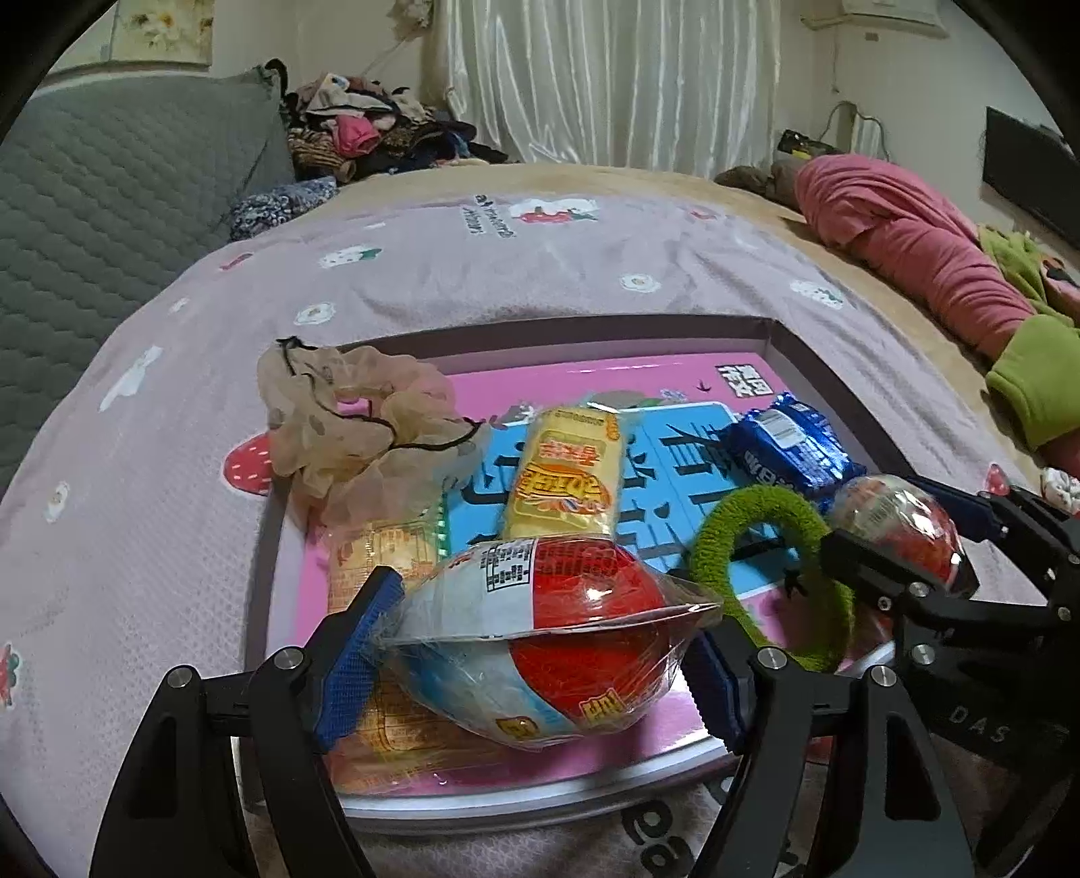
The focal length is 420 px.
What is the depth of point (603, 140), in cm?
182.0
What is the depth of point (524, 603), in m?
0.075
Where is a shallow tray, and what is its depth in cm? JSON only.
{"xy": [257, 608], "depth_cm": 11.7}
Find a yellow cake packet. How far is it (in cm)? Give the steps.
Location: (564, 473)
Opposite edges: (518, 467), (621, 481)
Size in the image = sqrt((621 - 518)^2 + (481 - 467)^2) = 104 px
True size ≈ 3.9 cm
Depth = focal length * true size / size in the image = 420 * 3.9 / 104 = 15.8 cm
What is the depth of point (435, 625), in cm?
7.7
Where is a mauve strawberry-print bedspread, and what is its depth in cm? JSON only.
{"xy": [541, 271], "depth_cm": 33.7}
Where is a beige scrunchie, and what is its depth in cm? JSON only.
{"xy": [352, 426], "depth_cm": 15.6}
